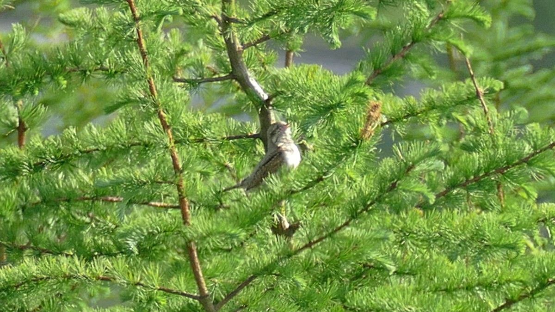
Operator: would the upper branch at (400,52) be more than 0.03 meters across
Return a boolean.
Robot: False
Operator: From this photo, how wide is the perched bird at (273,156)? (Unit: m)
Robot: The perched bird at (273,156) is approximately 0.05 meters in width.
Operator: What's the distance between the tree branch at (324,236) and the perched bird at (273,156)? (Unit: m)
Robot: The direct distance between the tree branch at (324,236) and the perched bird at (273,156) works out to 0.25 meters.
Operator: Work out how far the tree branch at (324,236) is from the camera's viewpoint. (Unit: m)
Robot: Measured from the camera, the tree branch at (324,236) is 1.62 meters away.
Operator: how long is the thing, the tree branch at (324,236)
(Unit: m)
Robot: The length of the tree branch at (324,236) is about 0.33 meters.
